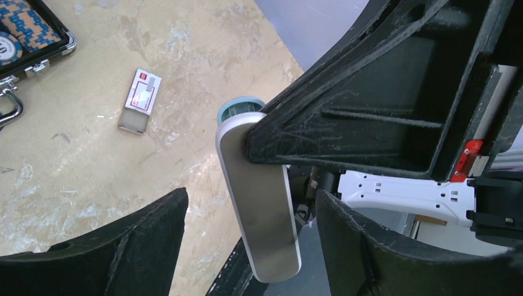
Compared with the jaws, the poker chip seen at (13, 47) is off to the left.
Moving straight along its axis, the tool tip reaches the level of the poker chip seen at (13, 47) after 22.6cm.
